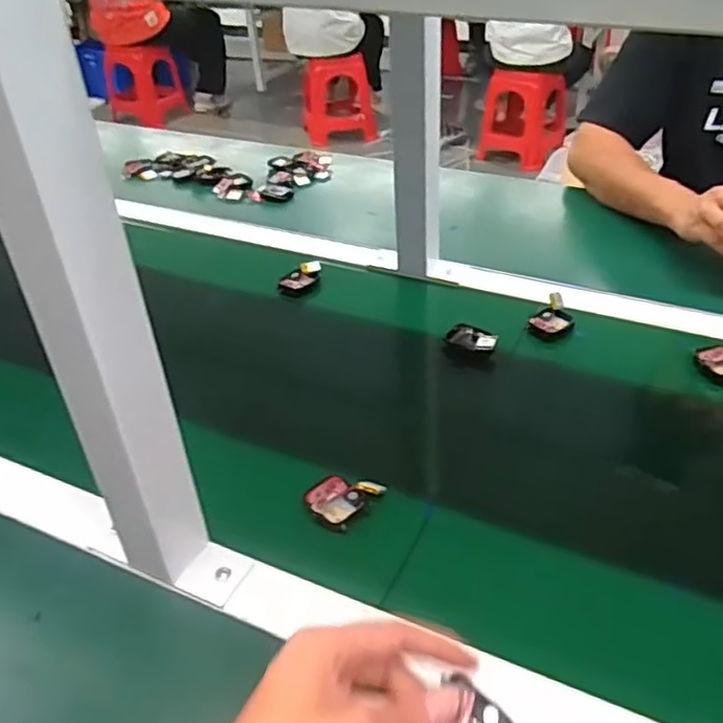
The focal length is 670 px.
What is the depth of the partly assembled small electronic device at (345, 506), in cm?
51.3
